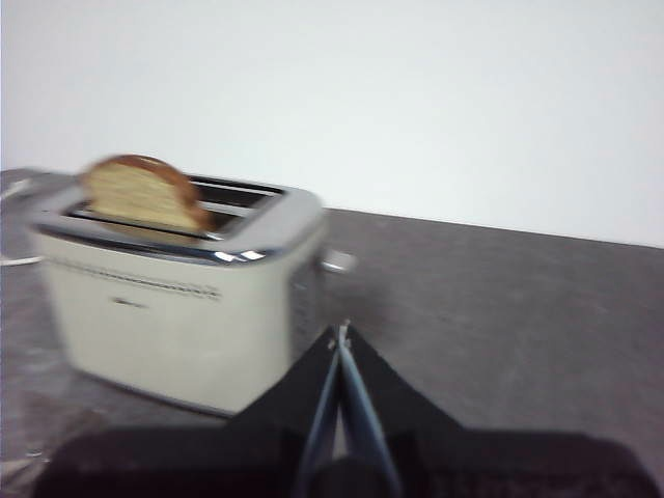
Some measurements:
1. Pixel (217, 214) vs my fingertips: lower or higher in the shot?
higher
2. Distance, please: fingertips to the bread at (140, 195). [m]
approx. 0.314 m
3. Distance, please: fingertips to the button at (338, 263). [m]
approx. 0.308 m
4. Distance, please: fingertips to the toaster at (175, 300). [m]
approx. 0.285 m
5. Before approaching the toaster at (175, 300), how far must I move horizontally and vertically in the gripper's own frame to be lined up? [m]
left by 0.132 m, down by 0.103 m
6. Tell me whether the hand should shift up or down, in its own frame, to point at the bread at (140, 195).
down
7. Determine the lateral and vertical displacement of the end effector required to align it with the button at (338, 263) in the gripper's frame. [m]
left by 0.002 m, down by 0.097 m
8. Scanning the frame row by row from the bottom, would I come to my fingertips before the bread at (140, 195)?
yes
